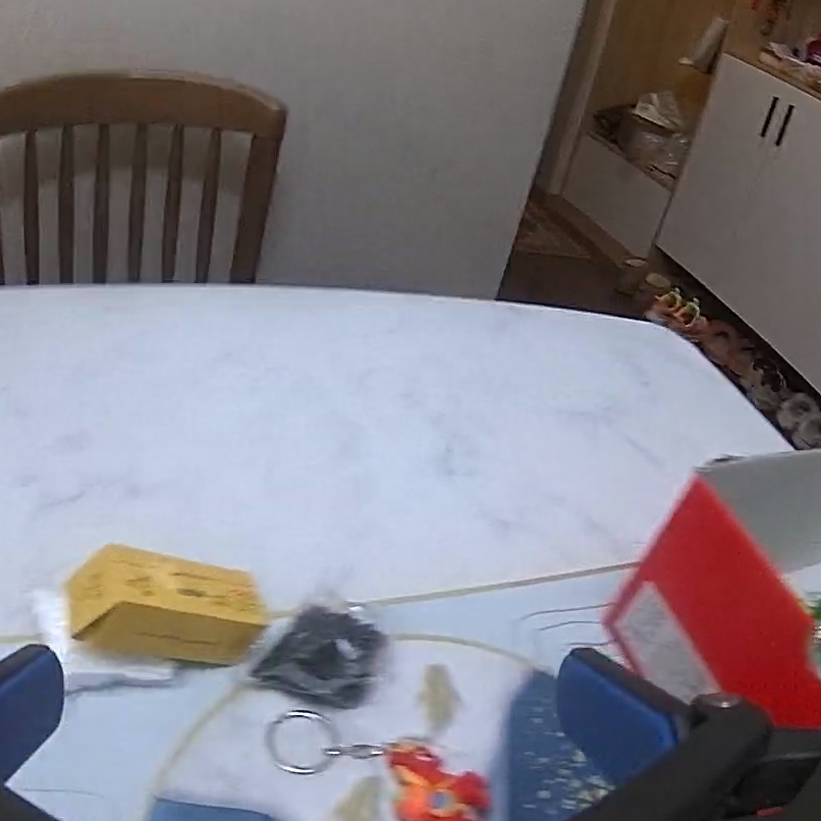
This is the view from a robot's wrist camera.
The length of the yellow box at pixel (135, 602) is what? I need it in cm.
Answer:
Approx. 8.2 centimeters
2 centimeters of clearance, enough for the yellow box at pixel (135, 602)? (yes/no)
Answer:
No
Guess how far the yellow box at pixel (135, 602) is from the lens. I need it in cm.
Answer:
Approx. 27.7 centimeters
